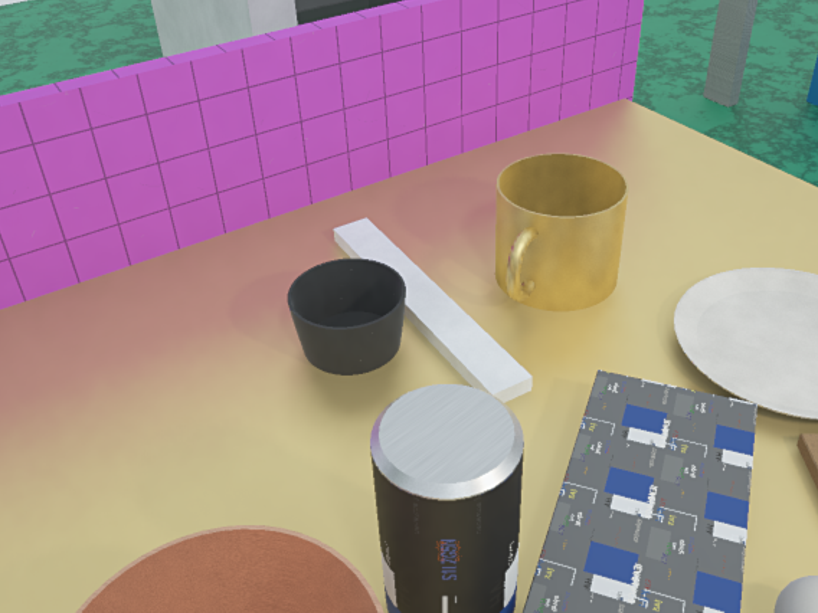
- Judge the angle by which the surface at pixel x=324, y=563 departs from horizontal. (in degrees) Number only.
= 89
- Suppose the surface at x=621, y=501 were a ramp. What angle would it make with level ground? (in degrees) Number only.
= 0
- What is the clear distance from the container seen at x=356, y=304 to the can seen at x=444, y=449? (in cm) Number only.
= 14.1
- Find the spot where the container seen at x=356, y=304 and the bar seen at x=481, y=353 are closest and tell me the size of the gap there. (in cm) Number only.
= 1.0
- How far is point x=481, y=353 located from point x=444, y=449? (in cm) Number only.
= 21.8
